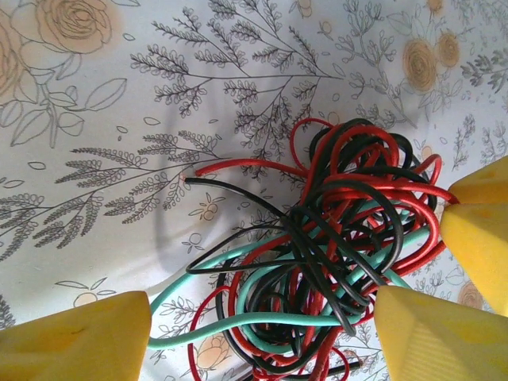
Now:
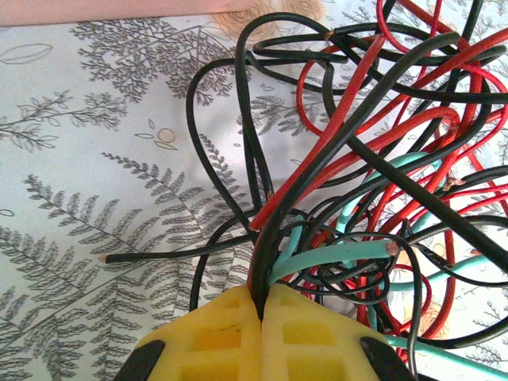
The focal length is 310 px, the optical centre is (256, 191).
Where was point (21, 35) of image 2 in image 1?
out of view
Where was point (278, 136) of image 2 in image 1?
[34, 254]
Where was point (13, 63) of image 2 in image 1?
out of view
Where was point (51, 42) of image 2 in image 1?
out of view
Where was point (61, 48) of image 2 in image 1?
out of view
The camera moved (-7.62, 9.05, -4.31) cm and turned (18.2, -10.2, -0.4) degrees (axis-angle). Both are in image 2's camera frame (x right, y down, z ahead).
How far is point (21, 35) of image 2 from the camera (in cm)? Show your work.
Match in image 1: out of view, so can't triangulate
Depth by eye ≈ 13.4 cm
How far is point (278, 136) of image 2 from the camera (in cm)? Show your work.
Match in image 1: (34, 254)
Lens distortion: small
Corrected for the turn = (34, 254) rotated by (-18.2, 10.2, 0.4) degrees = (88, 353)
Shift in y = 353 - 136 = 217 px
Pixels from centre = 353 - 191 = 162 px
Depth = (focal length · move down - pixels from centre · move ahead) / shift = (310 · 9.05 - 162 · (-4.31)) / 217 = (2805.5 - (-698.22)) / 217 = 3503.72 / 217 = 16.1 cm
